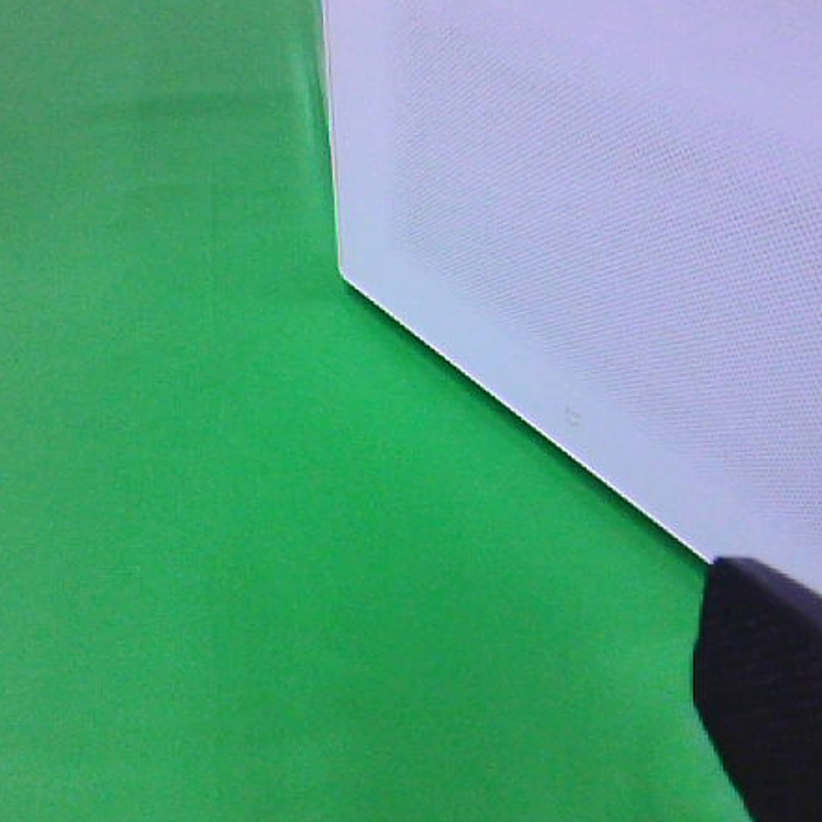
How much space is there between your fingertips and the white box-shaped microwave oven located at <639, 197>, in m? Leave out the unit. 0.268
